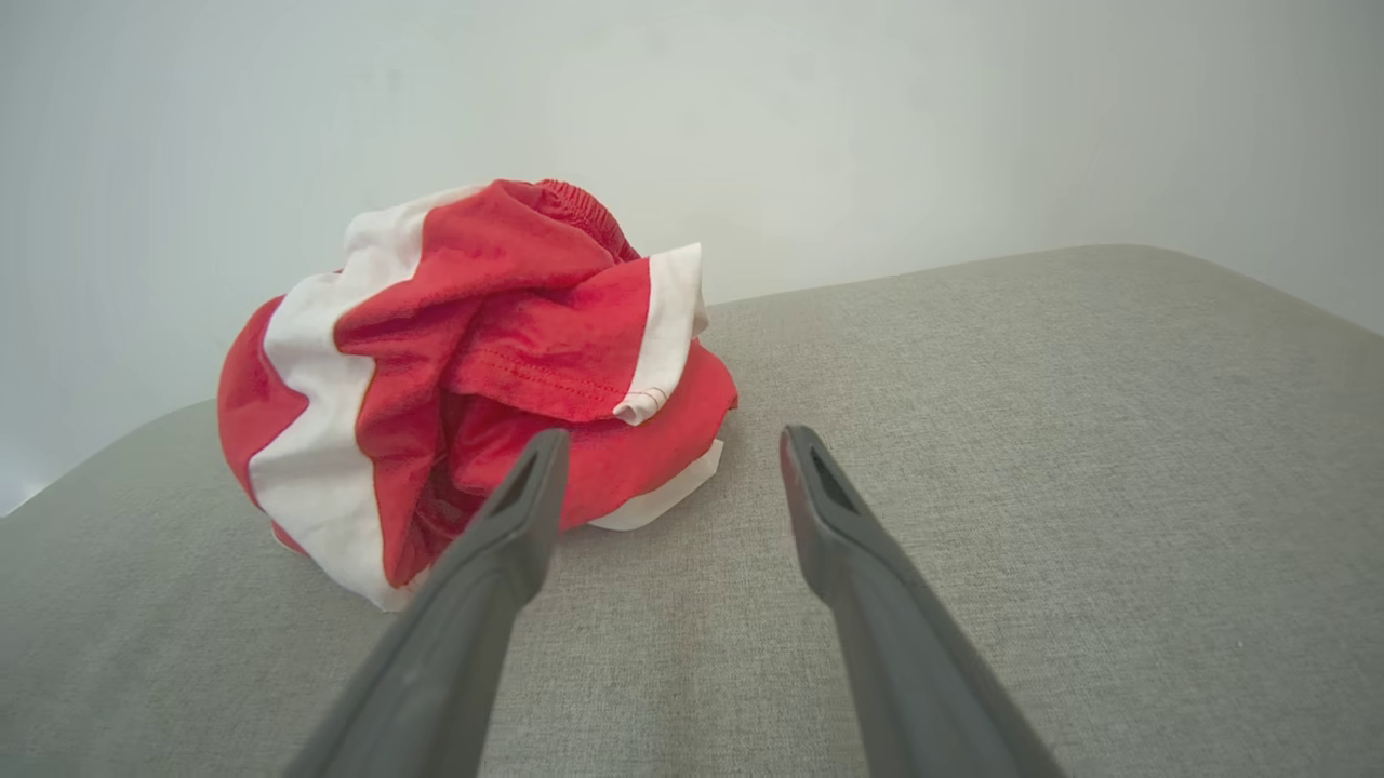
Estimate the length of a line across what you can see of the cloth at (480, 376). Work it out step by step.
Real size ~ 19.2 cm
Edges: (229, 464), (701, 300)
Size in pixels = sqrt((701 - 229)**2 + (464 - 300)**2) = 500 px
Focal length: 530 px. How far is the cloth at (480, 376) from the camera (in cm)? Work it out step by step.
Distance from the camera = focal length * real size / size in pixels = 530 * 19.2 / 500 = 20.4 cm
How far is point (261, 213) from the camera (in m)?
0.605
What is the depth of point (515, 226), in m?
0.209
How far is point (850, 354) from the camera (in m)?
0.326
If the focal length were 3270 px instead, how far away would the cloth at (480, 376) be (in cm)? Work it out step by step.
Distance from the camera = focal length * real size / size in pixels = 3270 * 19.2 / 500 = 125.6 cm
